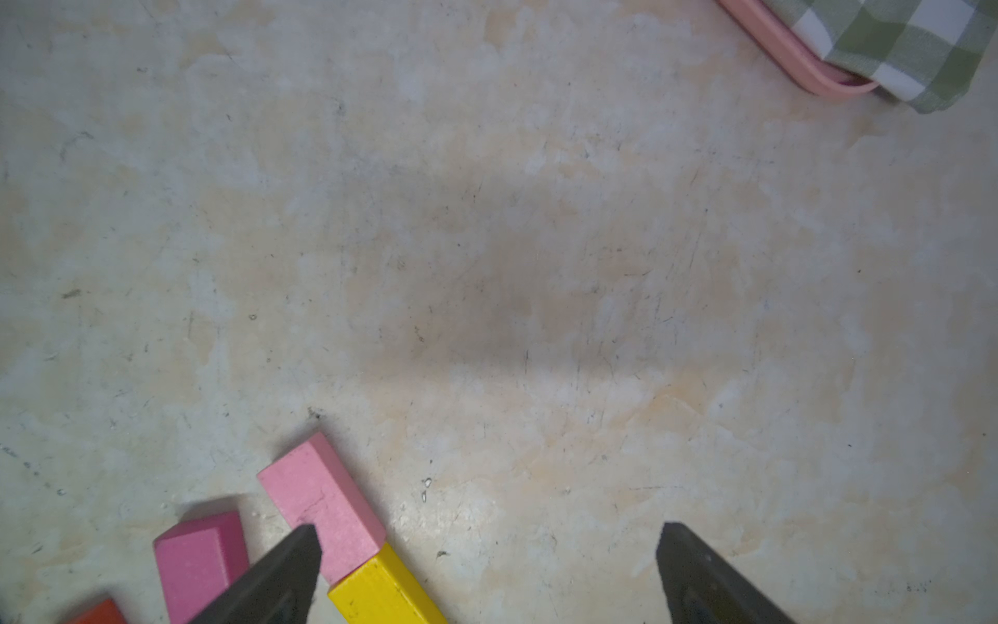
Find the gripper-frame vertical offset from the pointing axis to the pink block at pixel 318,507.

5.1 cm down

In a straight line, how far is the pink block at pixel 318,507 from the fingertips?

10.5 cm

